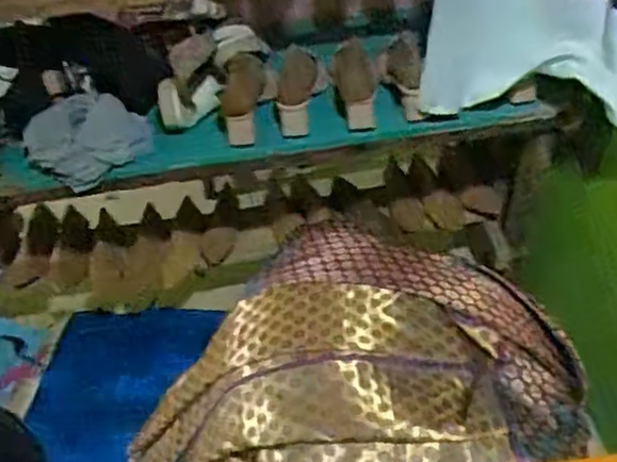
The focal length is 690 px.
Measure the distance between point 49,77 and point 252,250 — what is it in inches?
23.14

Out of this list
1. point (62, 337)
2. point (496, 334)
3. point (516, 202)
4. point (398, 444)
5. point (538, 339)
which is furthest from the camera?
point (62, 337)

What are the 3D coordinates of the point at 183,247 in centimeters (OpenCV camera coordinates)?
(-29.5, 3.9, 162.9)

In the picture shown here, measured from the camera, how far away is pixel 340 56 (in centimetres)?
129.4

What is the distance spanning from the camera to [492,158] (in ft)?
4.985

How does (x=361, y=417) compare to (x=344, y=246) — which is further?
(x=344, y=246)

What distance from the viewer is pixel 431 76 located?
1278mm

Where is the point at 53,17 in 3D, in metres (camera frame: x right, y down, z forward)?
(-0.455, -0.382, 1.236)

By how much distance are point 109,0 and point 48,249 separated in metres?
0.661

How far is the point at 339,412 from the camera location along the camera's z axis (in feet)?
2.778

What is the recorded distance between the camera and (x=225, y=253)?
5.321ft

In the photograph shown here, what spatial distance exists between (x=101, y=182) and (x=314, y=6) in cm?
50.7

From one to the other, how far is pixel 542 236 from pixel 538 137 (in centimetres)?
27.2

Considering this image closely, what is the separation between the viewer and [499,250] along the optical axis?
163.9 cm

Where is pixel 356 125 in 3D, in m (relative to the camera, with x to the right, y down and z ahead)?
(0.085, -0.187, 1.208)

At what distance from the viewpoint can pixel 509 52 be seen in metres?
1.200

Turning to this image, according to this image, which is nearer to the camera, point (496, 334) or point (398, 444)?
point (398, 444)

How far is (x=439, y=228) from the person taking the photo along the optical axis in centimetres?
168.2

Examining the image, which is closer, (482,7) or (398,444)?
(398,444)

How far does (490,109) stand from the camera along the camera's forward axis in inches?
47.75

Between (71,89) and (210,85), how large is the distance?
25.2 cm

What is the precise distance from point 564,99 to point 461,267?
0.393 m

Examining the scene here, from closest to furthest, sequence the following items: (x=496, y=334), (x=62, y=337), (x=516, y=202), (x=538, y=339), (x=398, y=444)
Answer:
(x=398, y=444) < (x=496, y=334) < (x=538, y=339) < (x=516, y=202) < (x=62, y=337)
